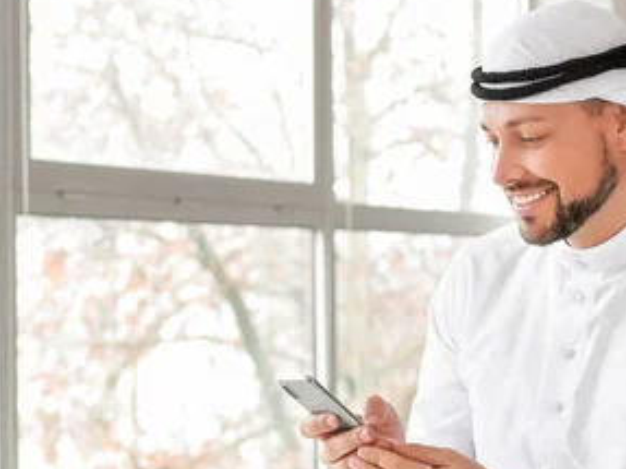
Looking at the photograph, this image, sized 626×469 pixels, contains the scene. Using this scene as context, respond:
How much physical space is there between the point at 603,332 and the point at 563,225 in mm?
157

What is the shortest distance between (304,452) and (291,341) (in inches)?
14.2

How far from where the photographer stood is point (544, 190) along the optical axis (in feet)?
7.03

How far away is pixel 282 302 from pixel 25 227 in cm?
116

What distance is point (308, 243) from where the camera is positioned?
5270 mm

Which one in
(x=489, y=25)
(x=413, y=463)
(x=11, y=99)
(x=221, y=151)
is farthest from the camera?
(x=489, y=25)

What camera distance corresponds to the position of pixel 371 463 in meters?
2.06

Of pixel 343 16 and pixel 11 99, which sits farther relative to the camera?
pixel 343 16

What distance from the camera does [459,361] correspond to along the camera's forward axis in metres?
2.33

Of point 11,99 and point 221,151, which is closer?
point 11,99

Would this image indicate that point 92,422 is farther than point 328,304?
No

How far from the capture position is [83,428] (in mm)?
4389

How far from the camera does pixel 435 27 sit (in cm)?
594

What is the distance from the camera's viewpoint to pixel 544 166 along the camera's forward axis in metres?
2.14

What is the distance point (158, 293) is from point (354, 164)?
1116 millimetres

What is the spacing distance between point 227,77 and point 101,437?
1.15m

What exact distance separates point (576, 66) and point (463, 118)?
3985 millimetres

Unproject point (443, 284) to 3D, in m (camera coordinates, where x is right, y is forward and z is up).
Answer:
(0.19, 2.39, -0.07)

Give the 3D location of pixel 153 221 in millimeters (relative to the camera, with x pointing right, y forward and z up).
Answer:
(-439, 4566, 36)

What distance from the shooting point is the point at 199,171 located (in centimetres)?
478

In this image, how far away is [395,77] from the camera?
5739 mm

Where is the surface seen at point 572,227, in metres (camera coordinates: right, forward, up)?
(0.34, 2.15, 0.01)

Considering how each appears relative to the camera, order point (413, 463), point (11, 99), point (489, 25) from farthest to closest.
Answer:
point (489, 25)
point (11, 99)
point (413, 463)
